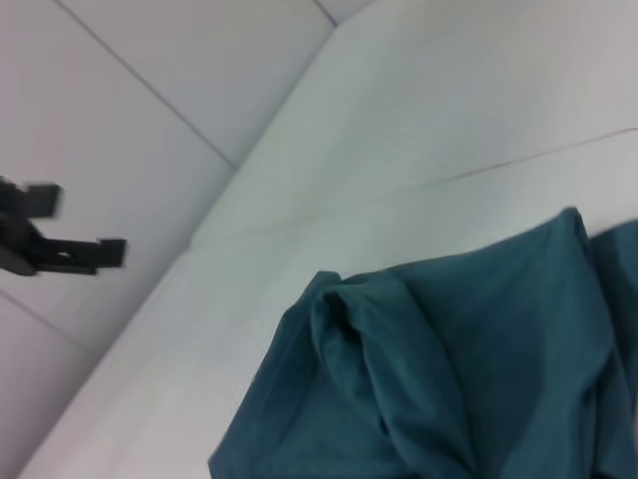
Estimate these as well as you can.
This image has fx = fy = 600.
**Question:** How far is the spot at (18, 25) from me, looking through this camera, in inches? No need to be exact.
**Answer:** Roughly 35 in.

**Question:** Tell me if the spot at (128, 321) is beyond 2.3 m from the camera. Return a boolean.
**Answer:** False

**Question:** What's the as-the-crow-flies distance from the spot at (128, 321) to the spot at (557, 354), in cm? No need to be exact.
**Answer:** It's about 81 cm.

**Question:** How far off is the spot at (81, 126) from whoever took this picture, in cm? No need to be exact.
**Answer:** I'd estimate 95 cm.

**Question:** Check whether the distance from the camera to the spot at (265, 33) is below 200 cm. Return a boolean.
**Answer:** True

